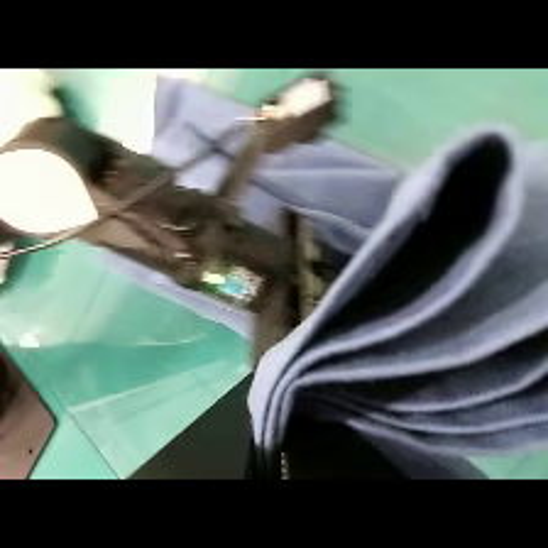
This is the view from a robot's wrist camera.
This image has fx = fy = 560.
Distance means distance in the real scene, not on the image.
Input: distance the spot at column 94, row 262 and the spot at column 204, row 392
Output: ~216 millimeters.
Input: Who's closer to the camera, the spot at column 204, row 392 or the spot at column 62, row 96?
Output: The spot at column 204, row 392.
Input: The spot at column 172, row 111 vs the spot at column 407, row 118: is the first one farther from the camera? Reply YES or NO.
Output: YES.
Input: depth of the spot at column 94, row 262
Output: ~651 millimeters.
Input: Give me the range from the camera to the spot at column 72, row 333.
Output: ~670 millimeters.
